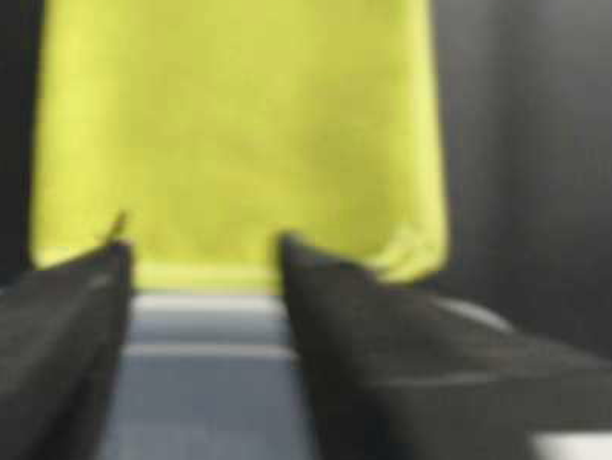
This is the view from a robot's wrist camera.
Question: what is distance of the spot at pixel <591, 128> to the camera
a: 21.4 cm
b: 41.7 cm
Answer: b: 41.7 cm

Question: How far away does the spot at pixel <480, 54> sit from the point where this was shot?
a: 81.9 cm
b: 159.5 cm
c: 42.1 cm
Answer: c: 42.1 cm

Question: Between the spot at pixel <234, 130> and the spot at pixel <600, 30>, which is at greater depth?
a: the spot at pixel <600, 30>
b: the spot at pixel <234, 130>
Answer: a: the spot at pixel <600, 30>

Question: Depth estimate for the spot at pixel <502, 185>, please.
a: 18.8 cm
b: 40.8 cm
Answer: b: 40.8 cm

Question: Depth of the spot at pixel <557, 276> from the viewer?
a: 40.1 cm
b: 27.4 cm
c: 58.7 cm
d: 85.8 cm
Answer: a: 40.1 cm

